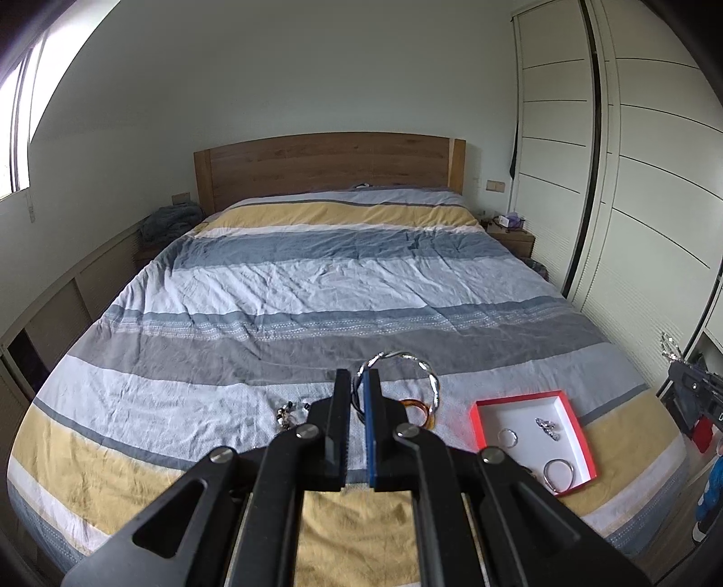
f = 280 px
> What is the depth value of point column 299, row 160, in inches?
~62.7 inches
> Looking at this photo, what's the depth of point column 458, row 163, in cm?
~165.3 centimetres
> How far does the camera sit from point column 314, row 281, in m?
~0.867 metres
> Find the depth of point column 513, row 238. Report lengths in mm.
~1650 millimetres
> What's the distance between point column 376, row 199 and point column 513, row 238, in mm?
~980 millimetres
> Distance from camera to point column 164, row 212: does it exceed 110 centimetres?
Yes
